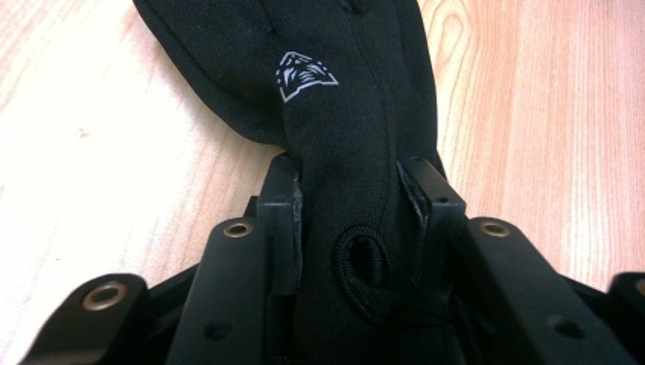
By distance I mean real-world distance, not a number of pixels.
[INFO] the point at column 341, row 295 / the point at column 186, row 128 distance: 8 centimetres
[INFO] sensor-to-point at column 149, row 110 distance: 12 centimetres
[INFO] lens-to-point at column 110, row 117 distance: 11 centimetres
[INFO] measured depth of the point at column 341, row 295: 8 centimetres
